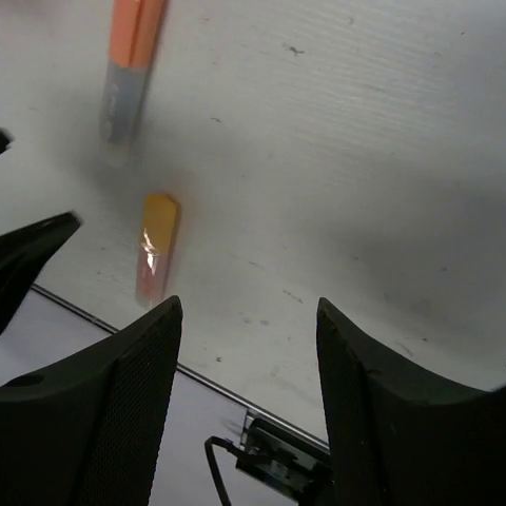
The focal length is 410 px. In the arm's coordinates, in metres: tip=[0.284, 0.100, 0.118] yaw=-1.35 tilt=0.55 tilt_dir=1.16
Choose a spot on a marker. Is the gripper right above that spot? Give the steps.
Marker: pixel (135, 23)
Going straight down, the gripper lands at: (341, 195)
Offset right in the picture ≈ -0.114 m
Offset up in the picture ≈ 0.082 m
Picture right, in the arm's axes = (cos(yaw), sin(yaw)) = (cos(-1.35), sin(-1.35)) = (0.219, -0.976)
Picture up, in the arm's axes = (-sin(yaw), cos(yaw)) = (0.976, 0.219)
Move = offset right · picture right + offset up · picture up = -0.114 · (0.219, -0.976) + 0.082 · (0.976, 0.219) = (0.055, 0.129) m
Target = tip + move = (0.284, 0.100) + (0.055, 0.129) = (0.339, 0.229) m
Length of the move = √(0.055² + 0.129²) = 0.140 m
Lined up (within 0.02 m)? 0.140 ≥ 0.02, so no
